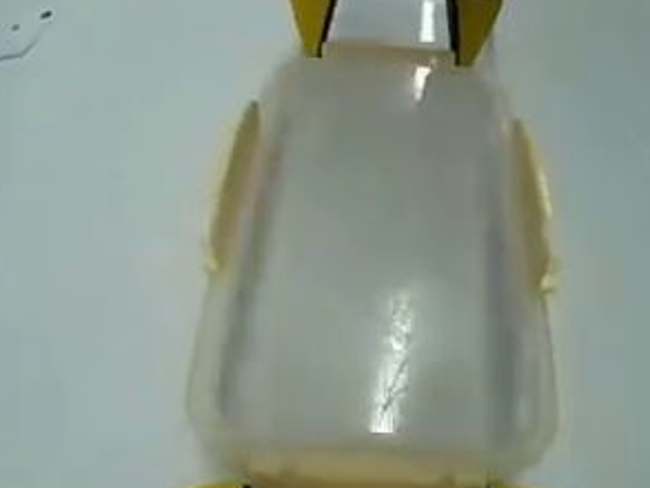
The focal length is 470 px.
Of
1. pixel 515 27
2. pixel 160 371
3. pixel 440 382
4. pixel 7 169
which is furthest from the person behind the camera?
pixel 515 27

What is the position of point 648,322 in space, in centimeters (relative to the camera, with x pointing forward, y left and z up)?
(16.4, -13.8, -3.2)

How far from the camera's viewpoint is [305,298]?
0.530 ft

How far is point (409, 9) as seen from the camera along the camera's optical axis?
285 millimetres

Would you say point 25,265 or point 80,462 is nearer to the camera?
point 80,462

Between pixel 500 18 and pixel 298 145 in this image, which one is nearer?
pixel 298 145

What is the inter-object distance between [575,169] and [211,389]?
194 millimetres

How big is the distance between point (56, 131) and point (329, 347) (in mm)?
212

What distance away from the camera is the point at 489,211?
17.6 centimetres

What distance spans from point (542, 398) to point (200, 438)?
0.404 feet

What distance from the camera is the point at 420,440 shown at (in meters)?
0.130

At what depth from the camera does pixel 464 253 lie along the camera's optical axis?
166 mm

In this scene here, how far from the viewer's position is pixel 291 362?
0.150 m

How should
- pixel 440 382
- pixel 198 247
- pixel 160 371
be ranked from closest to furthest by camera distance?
pixel 440 382 < pixel 160 371 < pixel 198 247

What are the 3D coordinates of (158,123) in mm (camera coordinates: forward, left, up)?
(237, 90, 65)

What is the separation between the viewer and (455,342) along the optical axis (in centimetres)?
15.0

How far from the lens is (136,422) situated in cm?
15.7

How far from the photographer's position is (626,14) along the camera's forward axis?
0.981 feet

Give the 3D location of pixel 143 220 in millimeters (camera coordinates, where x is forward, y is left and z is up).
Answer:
(204, 83, 11)

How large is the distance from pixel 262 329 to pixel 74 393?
0.087m

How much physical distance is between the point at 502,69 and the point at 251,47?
150mm

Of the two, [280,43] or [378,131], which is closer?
[378,131]

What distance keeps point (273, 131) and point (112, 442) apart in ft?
0.482
